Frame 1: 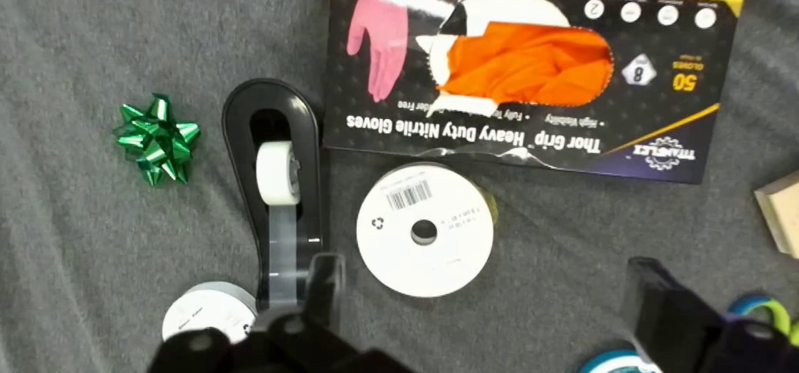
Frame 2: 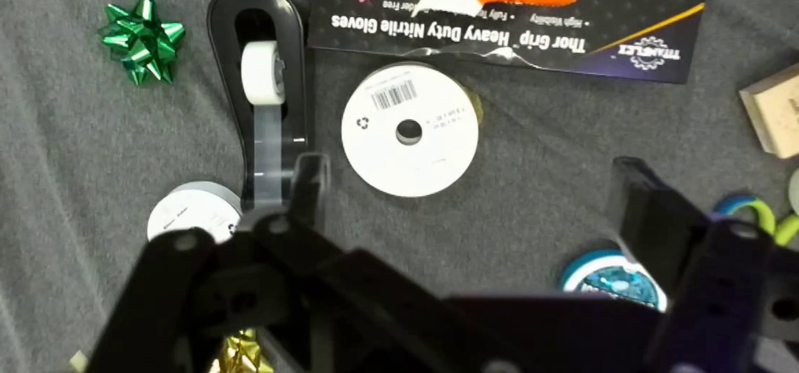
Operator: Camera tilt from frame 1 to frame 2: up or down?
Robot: down
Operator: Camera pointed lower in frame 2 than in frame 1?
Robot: yes
